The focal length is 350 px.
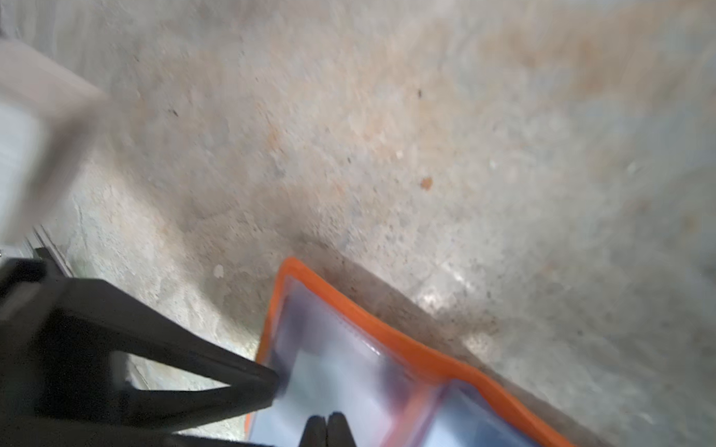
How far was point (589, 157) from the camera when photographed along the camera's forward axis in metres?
0.089

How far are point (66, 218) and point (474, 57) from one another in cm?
35.9

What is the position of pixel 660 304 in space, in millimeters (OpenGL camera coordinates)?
(66, -17, -85)

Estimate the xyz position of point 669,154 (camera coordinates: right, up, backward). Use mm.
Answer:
(65, 13, -82)

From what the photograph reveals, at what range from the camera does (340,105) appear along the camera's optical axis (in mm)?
123

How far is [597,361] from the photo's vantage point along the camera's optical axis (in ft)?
0.302

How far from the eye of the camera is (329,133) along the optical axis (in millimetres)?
127

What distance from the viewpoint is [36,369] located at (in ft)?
0.299

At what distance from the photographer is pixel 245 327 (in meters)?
0.167

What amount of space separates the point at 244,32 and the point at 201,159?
0.061 meters

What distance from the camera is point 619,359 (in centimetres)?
9.0

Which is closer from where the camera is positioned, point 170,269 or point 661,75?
point 661,75

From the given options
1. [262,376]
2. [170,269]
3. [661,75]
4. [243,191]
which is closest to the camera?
[661,75]

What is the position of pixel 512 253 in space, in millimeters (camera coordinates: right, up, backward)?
(41, -8, -100)

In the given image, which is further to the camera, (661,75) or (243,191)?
(243,191)

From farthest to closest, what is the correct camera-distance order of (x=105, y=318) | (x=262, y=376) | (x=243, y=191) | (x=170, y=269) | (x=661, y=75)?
(x=170, y=269), (x=243, y=191), (x=262, y=376), (x=105, y=318), (x=661, y=75)

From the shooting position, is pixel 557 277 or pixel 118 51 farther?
pixel 118 51

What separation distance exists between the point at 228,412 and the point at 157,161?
13.9 centimetres

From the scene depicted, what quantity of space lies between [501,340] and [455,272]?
0.021m

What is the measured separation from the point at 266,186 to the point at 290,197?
1.5 cm

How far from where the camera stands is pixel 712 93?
0.255 feet

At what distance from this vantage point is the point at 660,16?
0.080 meters

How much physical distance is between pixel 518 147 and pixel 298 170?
78mm
